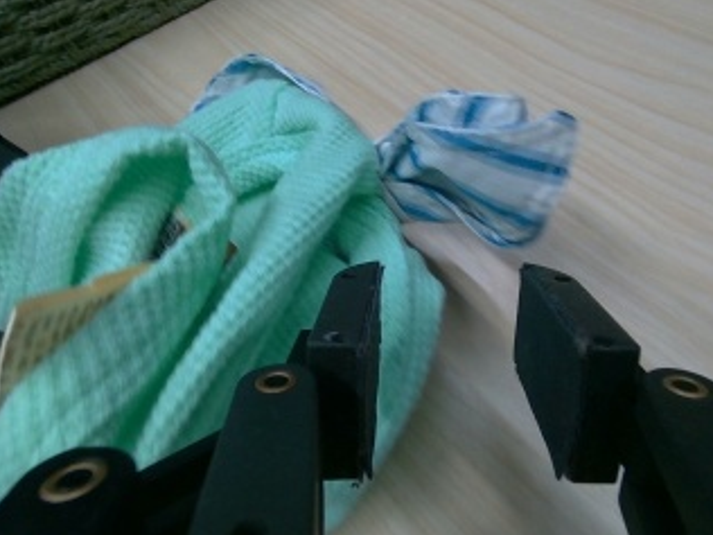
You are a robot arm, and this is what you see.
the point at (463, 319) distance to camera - 14.8 centimeters
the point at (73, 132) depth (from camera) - 24.7 centimeters
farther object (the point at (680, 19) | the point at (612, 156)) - the point at (680, 19)
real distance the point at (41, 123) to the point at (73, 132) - 2.3 centimeters
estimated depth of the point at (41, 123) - 25.7 centimeters
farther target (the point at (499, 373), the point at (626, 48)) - the point at (626, 48)
